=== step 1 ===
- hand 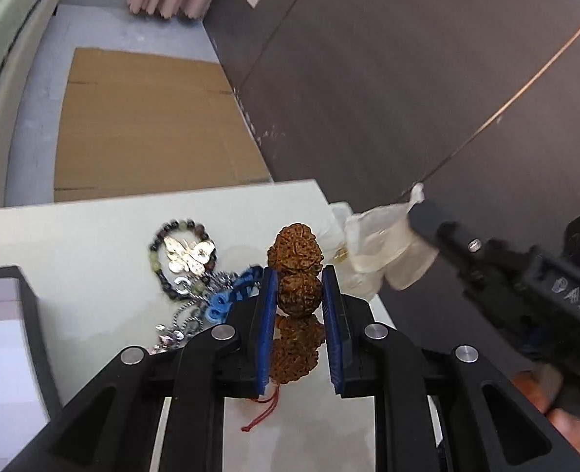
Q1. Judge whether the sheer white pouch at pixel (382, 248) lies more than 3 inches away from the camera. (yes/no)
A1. yes

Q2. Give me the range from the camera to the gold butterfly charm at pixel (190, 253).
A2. approximately 9.6 inches

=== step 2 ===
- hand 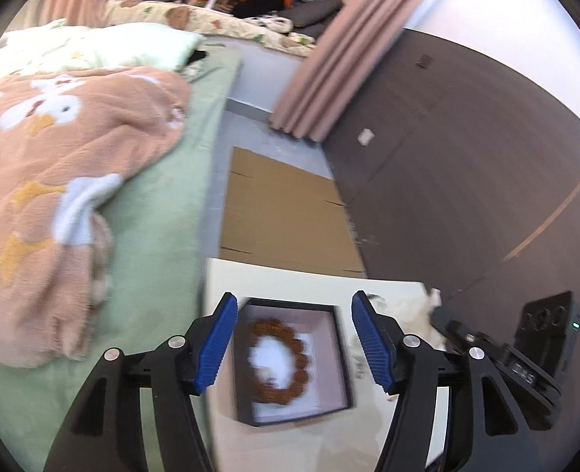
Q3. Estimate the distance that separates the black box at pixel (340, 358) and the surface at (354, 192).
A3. approximately 47.6 inches

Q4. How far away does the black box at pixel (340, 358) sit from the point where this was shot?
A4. approximately 8.7 inches

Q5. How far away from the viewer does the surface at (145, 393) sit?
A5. approximately 6.1 inches

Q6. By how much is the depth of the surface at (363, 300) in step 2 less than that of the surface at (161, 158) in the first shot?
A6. 28.0 inches

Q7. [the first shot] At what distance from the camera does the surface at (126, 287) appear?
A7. approximately 8.0 inches

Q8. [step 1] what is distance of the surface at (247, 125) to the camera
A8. approximately 43.0 inches

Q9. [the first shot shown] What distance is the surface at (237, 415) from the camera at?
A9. approximately 7.9 inches

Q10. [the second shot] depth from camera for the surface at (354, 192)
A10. approximately 52.1 inches

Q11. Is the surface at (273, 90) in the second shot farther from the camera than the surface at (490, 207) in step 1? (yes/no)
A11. yes

